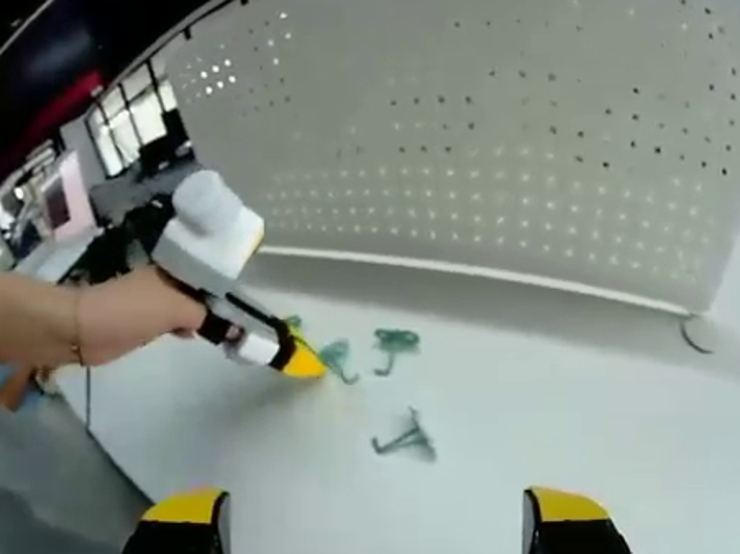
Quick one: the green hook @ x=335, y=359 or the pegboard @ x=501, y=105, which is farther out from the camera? The green hook.
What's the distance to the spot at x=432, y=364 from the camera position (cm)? About 30.6 cm.
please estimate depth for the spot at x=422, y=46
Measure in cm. About 27.2 cm.
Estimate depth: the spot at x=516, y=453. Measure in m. About 0.217 m.
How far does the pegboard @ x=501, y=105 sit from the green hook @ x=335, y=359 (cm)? About 29.1 cm.
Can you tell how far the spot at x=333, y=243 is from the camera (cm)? About 48.2 cm.
